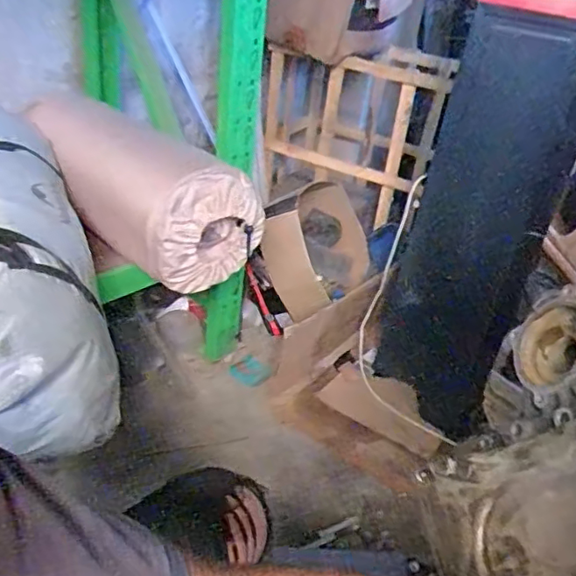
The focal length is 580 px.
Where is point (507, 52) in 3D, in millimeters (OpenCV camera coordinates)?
(422, -454, 1120)

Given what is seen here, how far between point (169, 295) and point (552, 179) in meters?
0.988

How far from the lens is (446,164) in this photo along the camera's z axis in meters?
1.323

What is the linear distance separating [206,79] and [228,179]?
2.466 feet

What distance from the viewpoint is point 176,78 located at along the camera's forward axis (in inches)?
60.38

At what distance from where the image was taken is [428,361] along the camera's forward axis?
4.822ft

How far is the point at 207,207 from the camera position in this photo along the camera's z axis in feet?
3.444

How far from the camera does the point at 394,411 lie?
4.531 ft

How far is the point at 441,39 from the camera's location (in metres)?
1.916

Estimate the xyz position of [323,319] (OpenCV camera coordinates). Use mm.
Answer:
(82, 72, 1351)

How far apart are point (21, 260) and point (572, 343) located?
0.676 m

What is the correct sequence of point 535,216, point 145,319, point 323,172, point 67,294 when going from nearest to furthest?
point 67,294, point 535,216, point 145,319, point 323,172

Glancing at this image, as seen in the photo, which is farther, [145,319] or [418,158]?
[418,158]

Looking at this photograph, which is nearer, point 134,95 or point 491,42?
point 491,42

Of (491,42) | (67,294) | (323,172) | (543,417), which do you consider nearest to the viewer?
(543,417)

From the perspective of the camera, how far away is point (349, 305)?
1.421 metres

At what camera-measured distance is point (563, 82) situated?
1.129 meters

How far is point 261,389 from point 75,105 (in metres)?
0.777

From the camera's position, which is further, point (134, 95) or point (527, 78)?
point (134, 95)

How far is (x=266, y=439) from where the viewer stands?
1322mm

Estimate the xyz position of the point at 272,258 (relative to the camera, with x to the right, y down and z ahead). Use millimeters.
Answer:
(-40, -76, 1513)

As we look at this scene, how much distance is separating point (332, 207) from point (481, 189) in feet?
1.359

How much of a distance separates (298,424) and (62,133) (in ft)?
2.733
